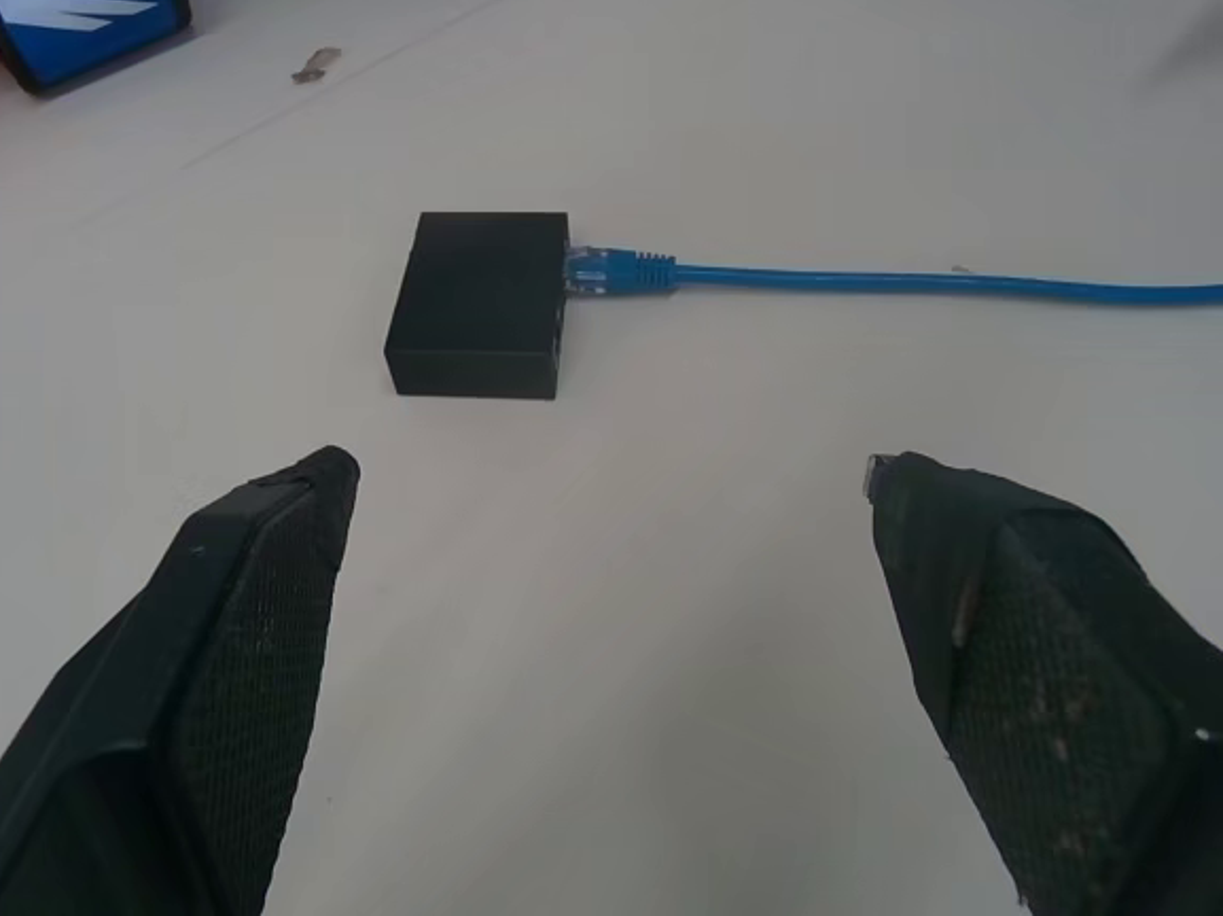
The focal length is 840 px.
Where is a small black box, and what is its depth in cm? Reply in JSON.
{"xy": [475, 323], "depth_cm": 22.0}
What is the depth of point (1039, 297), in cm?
23.8
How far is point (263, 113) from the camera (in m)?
0.33
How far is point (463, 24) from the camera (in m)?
0.35
